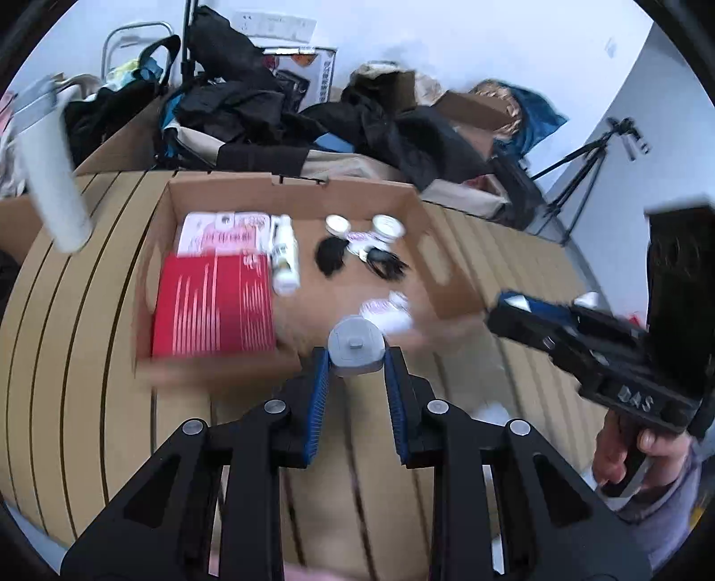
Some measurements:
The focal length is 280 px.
> Which one is farther, camera-wise: pixel <388, 486> or pixel <354, 90>?
Pixel <354, 90>
> Can you see whether pixel <266, 428> or pixel <237, 296> is farther from the camera?
Pixel <237, 296>
> Camera distance of pixel <300, 263> in centimetres? Round it.
31 centimeters
> what's the real distance pixel <266, 428> to pixel <388, 486>
[centimetres] Round it.
20 centimeters
> So how far away from us is pixel <252, 78> in this picture in centimetres? Round it.
47 centimeters
> So how far away from us is pixel <359, 310> in this picture in centimetres? Round it.
29 centimeters
